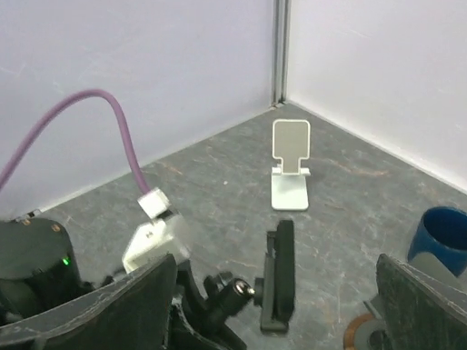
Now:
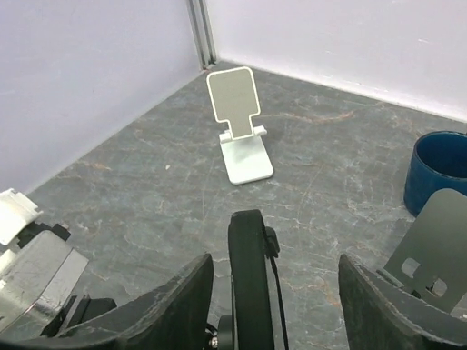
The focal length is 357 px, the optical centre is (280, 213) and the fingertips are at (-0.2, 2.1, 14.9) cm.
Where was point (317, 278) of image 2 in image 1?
[320, 299]
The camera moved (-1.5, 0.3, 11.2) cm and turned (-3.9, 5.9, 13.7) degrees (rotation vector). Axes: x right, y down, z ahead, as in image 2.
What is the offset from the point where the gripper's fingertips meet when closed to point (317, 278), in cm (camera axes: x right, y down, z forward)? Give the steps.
Match in image 1: (320, 299)
Lens distortion: small
Corrected for the turn = (320, 299) rotated by (3.9, -5.9, -13.7) degrees = (299, 266)
Parallax in x = 299 - 317 = -18 px
Pixels from centre = 299 - 280 = 19 px
Depth = (focal length · move right - pixels from centre · move ahead) / parallax = (357 · (-1.5) - 19 · 11.2) / (-18) = (-535.5 - 212.8) / (-18) = -748.3 / (-18) = 41.6 cm
Right of the camera = (x - centre x) · depth / focal length = (317 - 280) · 41.6 / 357 = 4.3 cm
Down from the camera = (y - centre y) · depth / focal length = (278 - 213) · 41.6 / 357 = 7.6 cm
Offset = (right, down, depth) - fingertips = (4.3, 7.6, 41.6) - (-0.2, 2.1, 14.9) = (4.5, 5.5, 26.7) cm
If I closed now, would that point be between the fingertips? no
